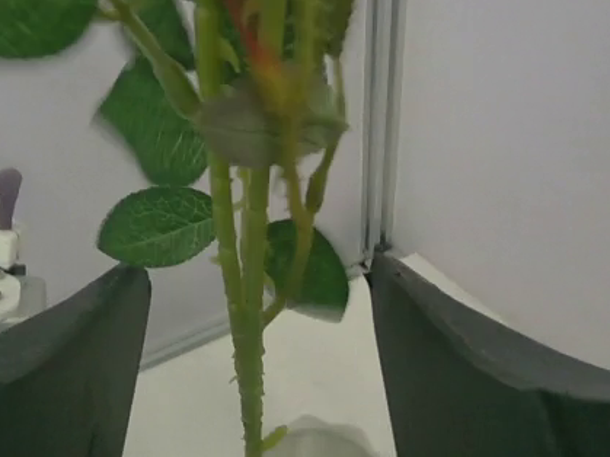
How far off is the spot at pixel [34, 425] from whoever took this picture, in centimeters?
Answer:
7.6 centimeters
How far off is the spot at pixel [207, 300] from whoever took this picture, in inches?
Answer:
26.3 inches
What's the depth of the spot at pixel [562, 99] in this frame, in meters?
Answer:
0.464 meters
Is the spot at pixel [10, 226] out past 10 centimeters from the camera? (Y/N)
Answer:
Y
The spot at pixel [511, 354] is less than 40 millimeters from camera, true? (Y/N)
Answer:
N
